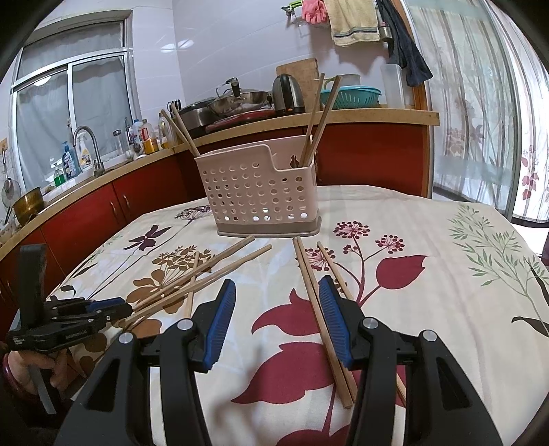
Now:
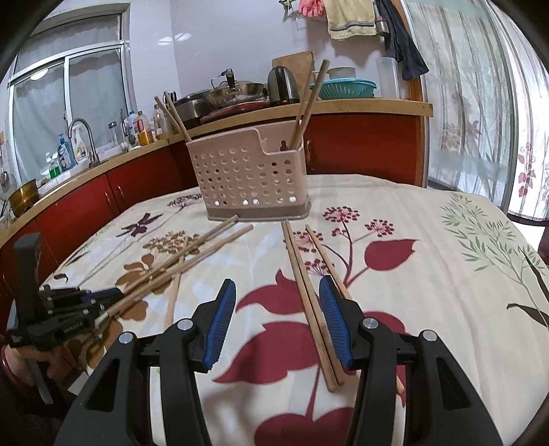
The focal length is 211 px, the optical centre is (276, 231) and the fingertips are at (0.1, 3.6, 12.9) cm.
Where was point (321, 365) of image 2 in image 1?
[336, 384]
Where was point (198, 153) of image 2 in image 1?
[207, 169]
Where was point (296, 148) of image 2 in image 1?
[307, 164]
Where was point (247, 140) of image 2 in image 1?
[258, 156]
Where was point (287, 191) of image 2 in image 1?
[298, 208]
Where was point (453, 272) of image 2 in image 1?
[460, 287]
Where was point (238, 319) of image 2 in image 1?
[254, 339]
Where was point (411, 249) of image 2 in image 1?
[421, 266]
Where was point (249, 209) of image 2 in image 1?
[260, 225]
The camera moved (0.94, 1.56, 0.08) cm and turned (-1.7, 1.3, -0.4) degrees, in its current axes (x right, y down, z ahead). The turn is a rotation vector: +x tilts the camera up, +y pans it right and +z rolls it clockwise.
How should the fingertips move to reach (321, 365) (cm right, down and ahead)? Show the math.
Match in image 1: (336, 384)
Lens distortion: too large to triangulate
Estimated depth ≈ 12.7 cm
Right of the camera ≈ 3.2 cm
Down from the camera ≈ 9.7 cm
Offset = (right, down, depth) - fingertips = (3.2, 9.7, 12.7) - (0.1, 3.6, 12.9) = (3.1, 6.1, -0.2) cm
Between the fingers? no
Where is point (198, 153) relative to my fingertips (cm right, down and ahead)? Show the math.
Match in image 1: (207, 169)
Lens distortion: too large to triangulate
Estimated depth ≈ 30.5 cm
Right of the camera ≈ -12.6 cm
Down from the camera ≈ -12.4 cm
Offset = (right, down, depth) - fingertips = (-12.6, -12.4, 30.5) - (0.1, 3.6, 12.9) = (-12.7, -16.0, 17.6) cm
Between the fingers? no
